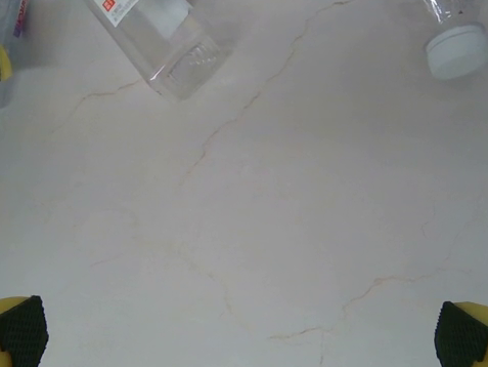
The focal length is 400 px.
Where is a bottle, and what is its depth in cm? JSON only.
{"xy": [151, 22], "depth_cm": 32.6}
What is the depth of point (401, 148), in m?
0.27
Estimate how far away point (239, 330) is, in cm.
28.6
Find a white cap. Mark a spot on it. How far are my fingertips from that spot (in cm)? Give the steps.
Where the fingertips would meet: pixel (241, 319), depth ≈ 9.4 cm
White cap: pixel (458, 51), depth ≈ 22.7 cm
Ahead = object depth − fingertip depth = 22.7 − 9.4 = 13.3 cm
Right of the fingertips ≈ 12.6 cm
Down from the fingertips ≈ -10.4 cm
Distance = √(ahead² + right² + down²) = √(13.3² + 12.6² + (-10.4)²) = 21.1 cm
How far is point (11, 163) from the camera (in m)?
0.43
